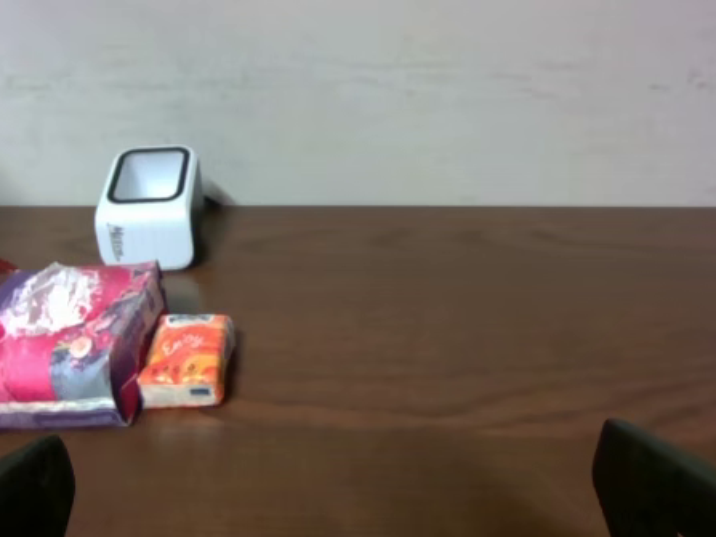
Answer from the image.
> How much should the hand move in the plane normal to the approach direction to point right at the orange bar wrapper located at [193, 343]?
The alignment correction needed for the orange bar wrapper located at [193, 343] in the gripper frame is 87 mm to the left and 106 mm down.
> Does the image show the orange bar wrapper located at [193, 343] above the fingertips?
Yes.
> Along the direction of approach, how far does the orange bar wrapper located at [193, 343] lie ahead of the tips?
225 mm ahead.
